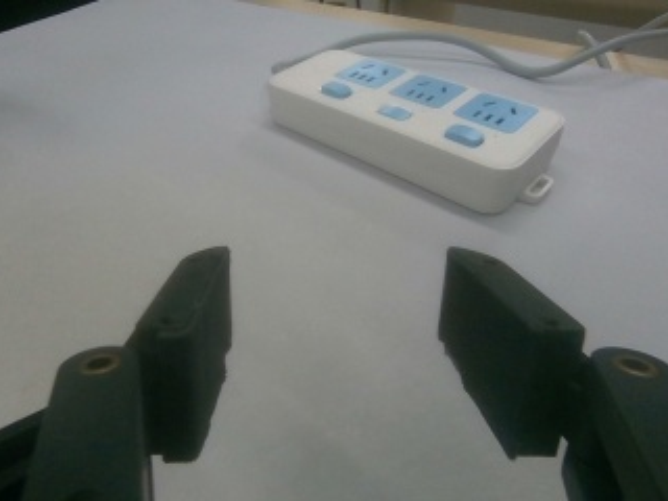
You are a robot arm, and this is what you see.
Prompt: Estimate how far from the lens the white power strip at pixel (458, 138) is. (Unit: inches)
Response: around 8.7 in

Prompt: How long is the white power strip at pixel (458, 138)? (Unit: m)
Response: around 0.166 m

